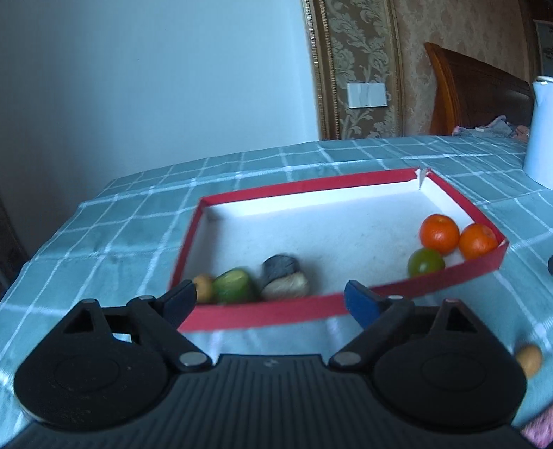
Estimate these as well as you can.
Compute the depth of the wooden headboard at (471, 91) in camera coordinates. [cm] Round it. 91cm
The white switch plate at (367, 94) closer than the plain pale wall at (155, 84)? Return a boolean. False
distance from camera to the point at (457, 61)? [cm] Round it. 85cm
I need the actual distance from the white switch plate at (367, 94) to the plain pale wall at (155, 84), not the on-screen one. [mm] 707mm
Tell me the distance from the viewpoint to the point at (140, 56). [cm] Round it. 59cm
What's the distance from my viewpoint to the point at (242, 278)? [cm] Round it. 20cm
